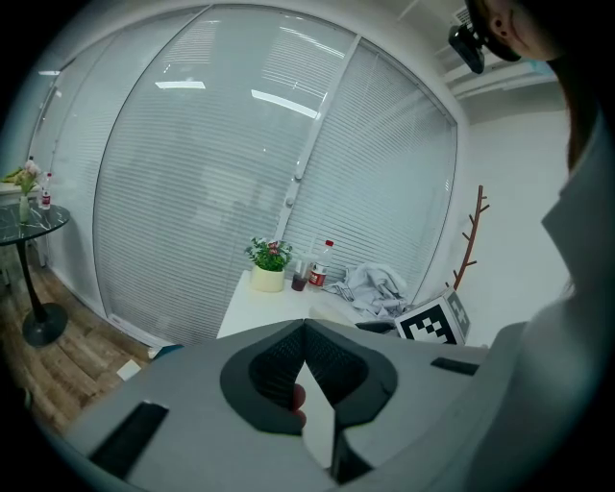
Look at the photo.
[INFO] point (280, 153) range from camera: 53 cm
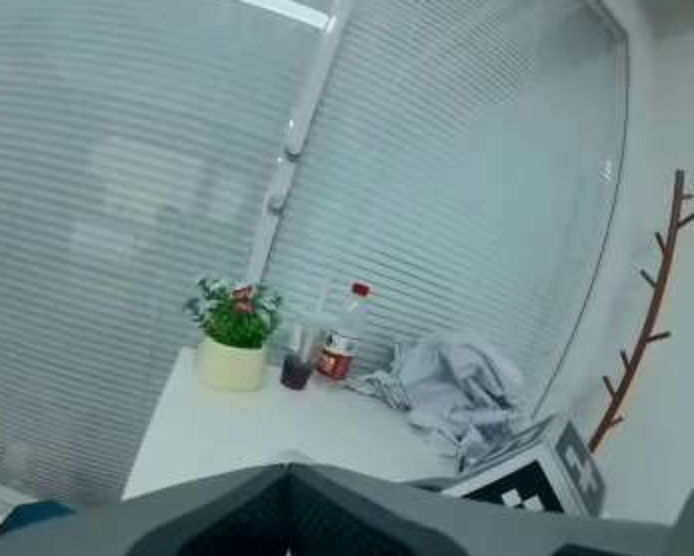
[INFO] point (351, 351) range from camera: 58 cm
